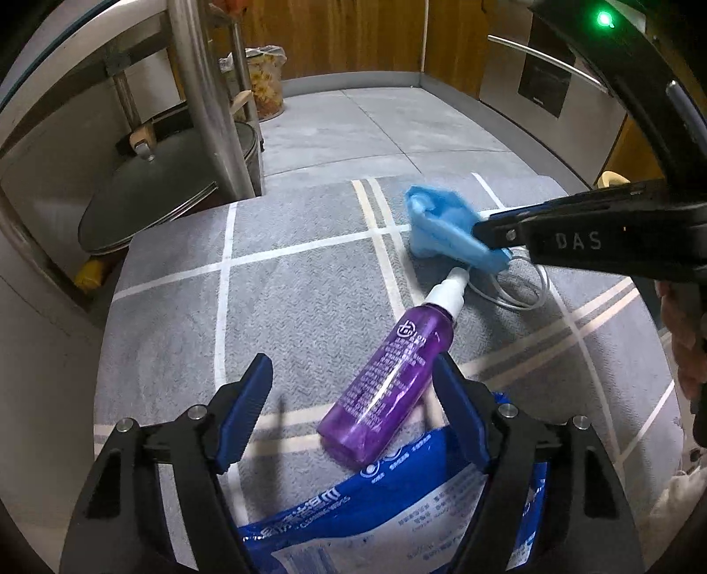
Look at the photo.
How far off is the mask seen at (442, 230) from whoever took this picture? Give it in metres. 0.144 m
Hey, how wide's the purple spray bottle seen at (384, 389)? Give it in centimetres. 3.1 cm
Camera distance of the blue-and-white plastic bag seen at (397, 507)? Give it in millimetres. 89 mm
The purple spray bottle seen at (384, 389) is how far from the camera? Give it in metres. 0.115 m
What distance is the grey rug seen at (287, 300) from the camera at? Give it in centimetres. 17.4 cm
